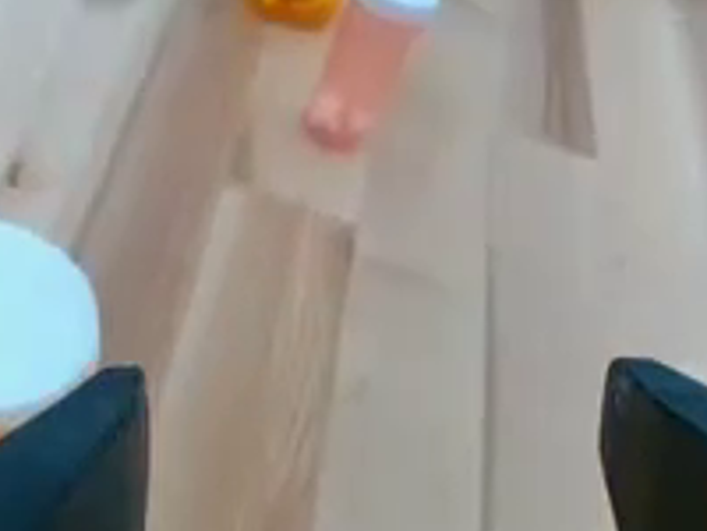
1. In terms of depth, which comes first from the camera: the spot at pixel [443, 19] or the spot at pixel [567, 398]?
The spot at pixel [567, 398]
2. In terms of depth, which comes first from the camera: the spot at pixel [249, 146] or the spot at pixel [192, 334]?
The spot at pixel [192, 334]
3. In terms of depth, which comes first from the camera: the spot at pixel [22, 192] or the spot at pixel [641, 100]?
The spot at pixel [22, 192]
